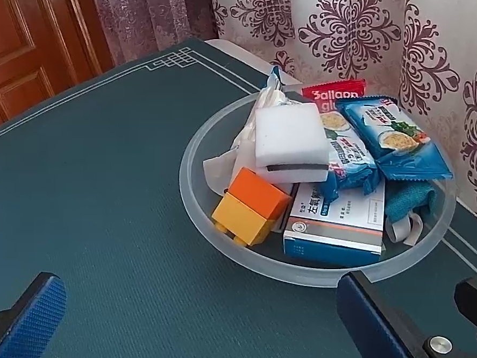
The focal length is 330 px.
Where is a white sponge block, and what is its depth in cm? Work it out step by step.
Location: (291, 146)
Opposite edges: (255, 143), (328, 143)
Size in pixels = 328 − 255 = 73 px
Physical size ≈ 4.4 cm
Distance = focal length × physical size / size in pixels = 330 × 4.4 / 73 = 19.9 cm
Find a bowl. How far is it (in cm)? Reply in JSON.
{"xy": [214, 138], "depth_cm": 30.6}
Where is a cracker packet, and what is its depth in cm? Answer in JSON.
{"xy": [402, 148], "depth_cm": 19.2}
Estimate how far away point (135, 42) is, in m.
0.585
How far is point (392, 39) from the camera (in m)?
0.338
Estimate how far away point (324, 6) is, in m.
0.318
